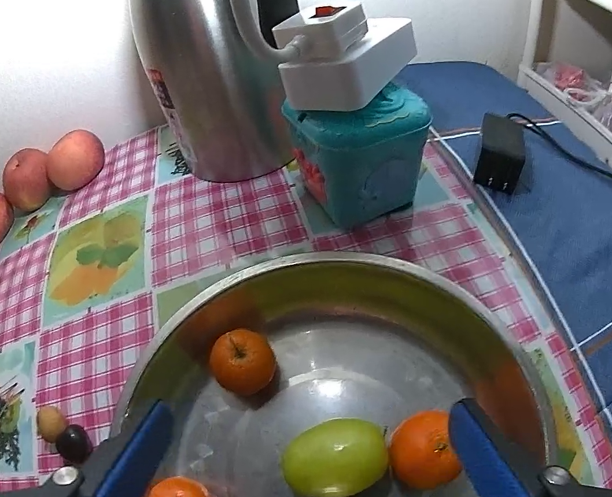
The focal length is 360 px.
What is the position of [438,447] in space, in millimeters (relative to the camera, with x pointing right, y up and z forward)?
(61, -88, 134)

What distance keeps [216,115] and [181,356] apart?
18.5 centimetres

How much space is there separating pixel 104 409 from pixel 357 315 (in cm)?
18.4

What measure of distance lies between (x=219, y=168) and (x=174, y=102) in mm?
75

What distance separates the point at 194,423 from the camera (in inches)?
7.27

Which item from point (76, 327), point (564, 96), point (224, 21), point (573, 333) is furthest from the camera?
point (564, 96)

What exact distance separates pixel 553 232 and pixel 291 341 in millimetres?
224

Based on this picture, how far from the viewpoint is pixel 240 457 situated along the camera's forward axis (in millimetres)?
172

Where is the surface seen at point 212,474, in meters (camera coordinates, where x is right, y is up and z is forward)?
(-0.054, -0.127, 0.166)

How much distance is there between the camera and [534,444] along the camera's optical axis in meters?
0.130

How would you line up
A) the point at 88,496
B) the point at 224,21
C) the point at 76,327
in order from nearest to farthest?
the point at 88,496 → the point at 224,21 → the point at 76,327

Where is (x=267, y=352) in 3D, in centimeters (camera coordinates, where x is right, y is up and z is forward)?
(-2.1, -5.6, 18.7)

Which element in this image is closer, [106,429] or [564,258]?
[106,429]

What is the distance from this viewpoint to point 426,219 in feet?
0.854

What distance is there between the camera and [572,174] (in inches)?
10.90

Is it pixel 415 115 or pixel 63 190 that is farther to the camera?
pixel 63 190

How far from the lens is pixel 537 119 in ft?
1.108

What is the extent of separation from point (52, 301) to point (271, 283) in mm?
218

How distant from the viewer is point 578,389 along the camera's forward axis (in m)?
0.163

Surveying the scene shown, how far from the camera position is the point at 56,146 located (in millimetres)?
328

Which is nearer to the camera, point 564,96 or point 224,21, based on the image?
point 224,21

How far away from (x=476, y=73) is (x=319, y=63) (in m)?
0.365

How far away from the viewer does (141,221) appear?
300mm
